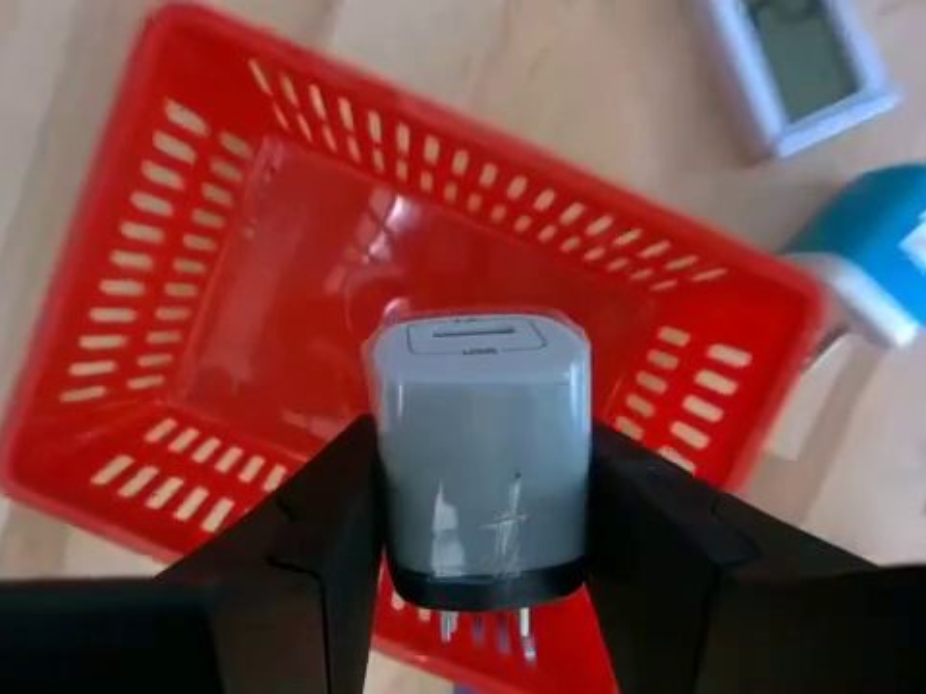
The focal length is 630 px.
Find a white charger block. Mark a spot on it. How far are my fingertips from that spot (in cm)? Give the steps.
Where the fingertips would meet: at (488, 447), depth ≈ 10.9 cm
White charger block: at (477, 444), depth ≈ 8.3 cm
Ahead = object depth − fingertip depth = 8.3 − 10.9 = -2.6 cm
Right of the fingertips ≈ -0.4 cm
Down from the fingertips ≈ -0.5 cm
Straight-line distance = √(ahead² + right² + down²) = √((-2.6)² + (-0.4)² + (-0.5)²) = 2.7 cm
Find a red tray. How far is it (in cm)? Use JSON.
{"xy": [199, 290], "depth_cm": 18.4}
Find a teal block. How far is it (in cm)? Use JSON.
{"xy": [903, 243], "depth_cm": 15.5}
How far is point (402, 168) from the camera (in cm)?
16.4
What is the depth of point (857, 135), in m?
0.184
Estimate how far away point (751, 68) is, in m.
0.170
